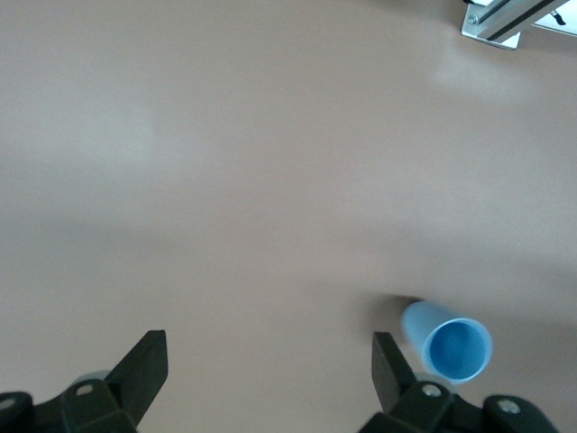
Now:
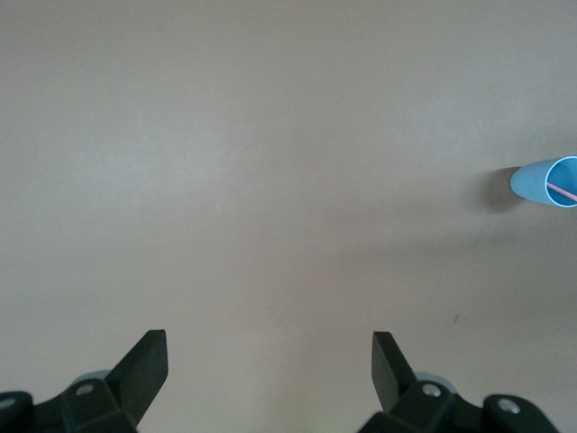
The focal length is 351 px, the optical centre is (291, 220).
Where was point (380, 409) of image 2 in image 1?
on the gripper
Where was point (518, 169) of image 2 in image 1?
[417, 302]
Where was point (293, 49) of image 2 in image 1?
[184, 63]
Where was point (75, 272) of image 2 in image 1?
out of view
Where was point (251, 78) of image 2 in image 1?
[118, 80]
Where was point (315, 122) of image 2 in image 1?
[184, 163]
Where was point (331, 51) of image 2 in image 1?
[231, 83]
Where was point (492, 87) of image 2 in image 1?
[416, 194]
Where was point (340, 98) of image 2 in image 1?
[225, 144]
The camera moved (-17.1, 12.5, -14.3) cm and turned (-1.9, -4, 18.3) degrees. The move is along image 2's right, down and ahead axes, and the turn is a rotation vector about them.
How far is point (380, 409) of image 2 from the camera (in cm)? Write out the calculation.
In image 1: it moves with the camera, so can't triangulate
Estimated depth ≈ 68.9 cm
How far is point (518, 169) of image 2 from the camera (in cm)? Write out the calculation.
In image 1: (417, 302)
Lens distortion: small
With the camera's turn undone = (417, 302) rotated by (1.9, 4, -18.3) degrees = (463, 244)
Parallax in y = 244 - 169 = 75 px
Pixels from centre = 244 - 220 = 24 px
Depth = (focal length · move down - pixels from centre · move ahead) / parallax = (351 · 12.5 - 24 · (-14.3)) / 75 = (4387.5 - (-343.2)) / 75 = 4730.7 / 75 = 63.1 cm
